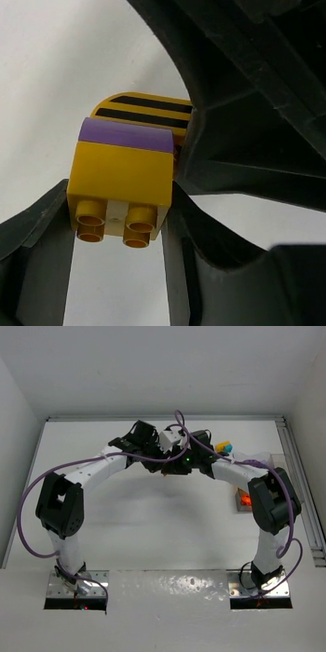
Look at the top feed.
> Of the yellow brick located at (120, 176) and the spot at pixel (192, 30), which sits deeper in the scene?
the yellow brick located at (120, 176)
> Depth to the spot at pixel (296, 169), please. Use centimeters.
approximately 10.8 centimeters
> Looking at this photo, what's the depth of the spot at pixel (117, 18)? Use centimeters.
approximately 25.5 centimeters
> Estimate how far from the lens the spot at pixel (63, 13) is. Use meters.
approximately 0.255 meters
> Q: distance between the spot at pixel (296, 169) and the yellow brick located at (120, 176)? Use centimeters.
approximately 5.1 centimeters
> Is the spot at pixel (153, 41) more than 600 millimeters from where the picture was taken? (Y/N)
N
